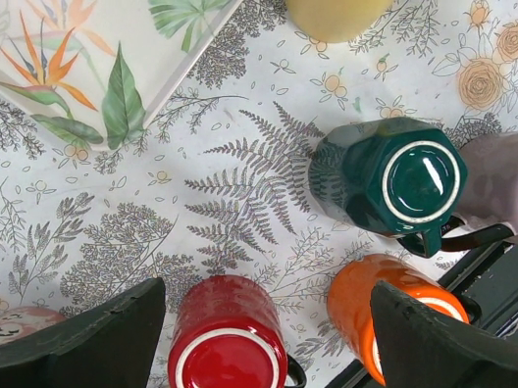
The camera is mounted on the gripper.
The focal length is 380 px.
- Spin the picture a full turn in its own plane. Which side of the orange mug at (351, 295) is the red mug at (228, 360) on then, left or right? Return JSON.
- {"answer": "left"}
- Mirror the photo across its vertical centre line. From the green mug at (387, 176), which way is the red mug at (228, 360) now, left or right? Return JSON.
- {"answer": "right"}
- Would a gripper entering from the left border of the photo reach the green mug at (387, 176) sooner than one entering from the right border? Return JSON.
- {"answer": "no"}
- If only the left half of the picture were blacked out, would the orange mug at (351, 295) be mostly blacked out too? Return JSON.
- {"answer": "no"}
